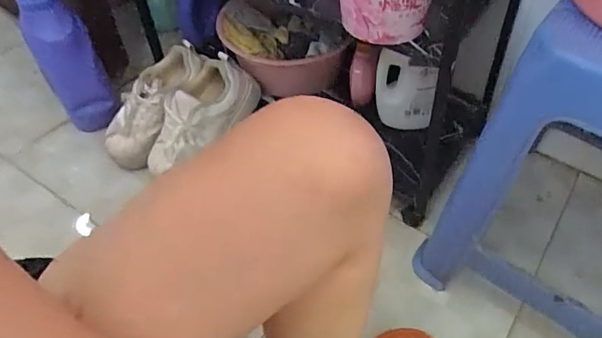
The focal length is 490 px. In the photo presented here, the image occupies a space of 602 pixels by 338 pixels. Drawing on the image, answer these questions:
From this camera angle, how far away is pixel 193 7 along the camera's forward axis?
0.99 m

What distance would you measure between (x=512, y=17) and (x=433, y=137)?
0.25 meters

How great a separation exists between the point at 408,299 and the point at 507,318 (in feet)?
0.50

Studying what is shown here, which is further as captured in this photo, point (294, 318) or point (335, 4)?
point (335, 4)

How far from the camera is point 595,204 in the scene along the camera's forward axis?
835 millimetres

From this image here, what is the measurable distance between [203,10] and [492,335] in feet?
2.57

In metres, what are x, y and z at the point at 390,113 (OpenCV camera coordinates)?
(0.167, -0.102, 0.885)

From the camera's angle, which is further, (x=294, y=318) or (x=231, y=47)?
(x=231, y=47)

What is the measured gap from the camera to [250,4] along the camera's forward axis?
956 mm

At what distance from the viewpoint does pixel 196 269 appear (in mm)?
346

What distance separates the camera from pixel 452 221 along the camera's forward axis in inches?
30.59

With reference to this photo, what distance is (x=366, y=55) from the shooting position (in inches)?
33.33

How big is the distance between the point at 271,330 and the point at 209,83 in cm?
53.4

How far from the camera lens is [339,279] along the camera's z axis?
404 millimetres

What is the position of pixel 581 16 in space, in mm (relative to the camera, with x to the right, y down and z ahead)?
(292, -158, 462)

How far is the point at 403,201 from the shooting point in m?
0.86

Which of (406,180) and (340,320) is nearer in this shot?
(340,320)

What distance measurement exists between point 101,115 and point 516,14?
77.2cm

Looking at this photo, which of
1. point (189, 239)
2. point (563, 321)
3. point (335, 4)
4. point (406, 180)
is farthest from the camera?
point (406, 180)

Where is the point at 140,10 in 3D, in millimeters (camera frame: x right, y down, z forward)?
(-294, -299, 950)

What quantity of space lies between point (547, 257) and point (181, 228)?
0.68m

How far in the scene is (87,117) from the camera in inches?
38.40

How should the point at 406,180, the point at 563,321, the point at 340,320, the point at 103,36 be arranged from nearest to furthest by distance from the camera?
the point at 340,320 → the point at 563,321 → the point at 406,180 → the point at 103,36
